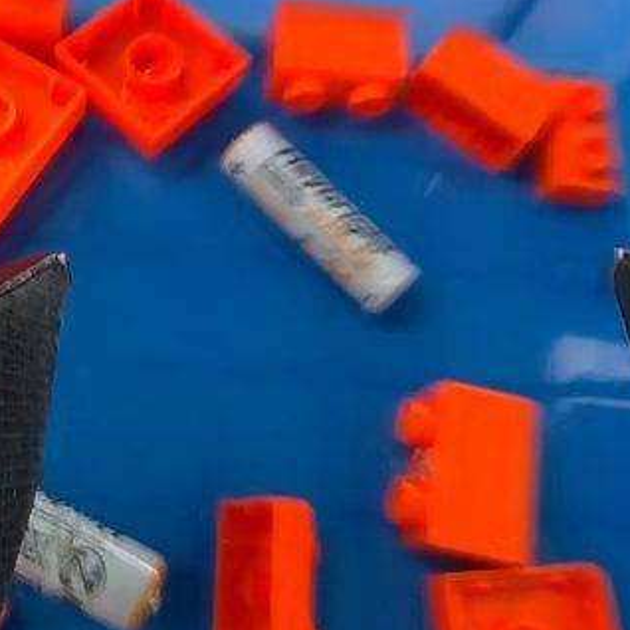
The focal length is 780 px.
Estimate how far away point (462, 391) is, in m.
0.150
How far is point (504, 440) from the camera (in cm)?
14.7
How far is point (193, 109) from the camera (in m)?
0.173
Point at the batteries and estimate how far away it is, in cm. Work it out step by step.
Pixel: (317, 212)
Edges: (239, 138), (398, 297)
Span in pixels = sqrt((398 - 239)^2 + (297 - 138)^2) = 225 px
Physical span ≈ 4.9 cm
Distance from the camera = focal length * physical span / span in pixels = 780 * 4.9 / 225 = 17.0 cm
